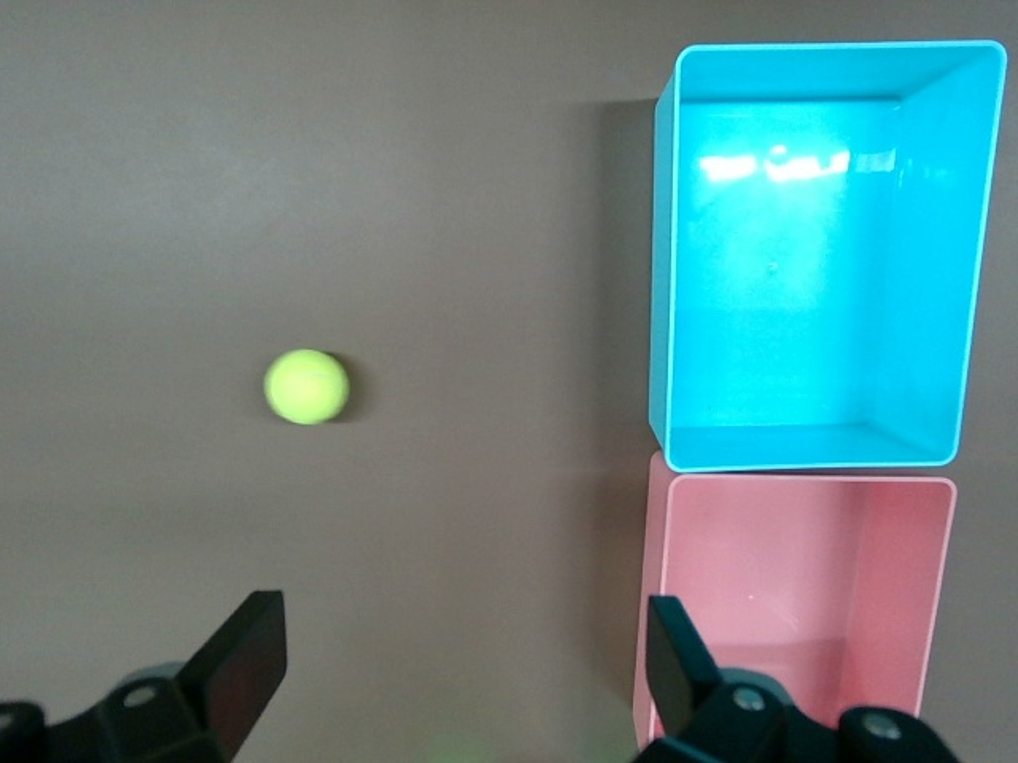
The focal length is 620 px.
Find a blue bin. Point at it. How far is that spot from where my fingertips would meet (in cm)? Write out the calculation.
Where the fingertips would meet: pixel (472, 607), depth ≈ 16.4 cm
Blue bin: pixel (821, 170), depth ≈ 54.5 cm
Forward = object depth - fingertip depth = 54.5 - 16.4 = 38.1 cm
Right of the fingertips ≈ 28.6 cm
Down from the fingertips ≈ -25.0 cm
Distance = sqrt(forward^2 + right^2 + down^2) = sqrt(38.1^2 + 28.6^2 + (-25.0)^2) = 53.8 cm
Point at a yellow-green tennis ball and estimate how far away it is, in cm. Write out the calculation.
Pixel: (306, 380)
Edges: (264, 386), (349, 386)
Size in pixels = 349 - 264 = 85 px
Physical size ≈ 7.3 cm
Depth = focal length * physical size / size in pixels = 620 * 7.3 / 85 = 53.2 cm
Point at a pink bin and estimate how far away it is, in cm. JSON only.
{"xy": [804, 579], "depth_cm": 61.8}
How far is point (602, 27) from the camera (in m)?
0.523
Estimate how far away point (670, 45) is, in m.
0.526
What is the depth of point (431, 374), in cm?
57.7
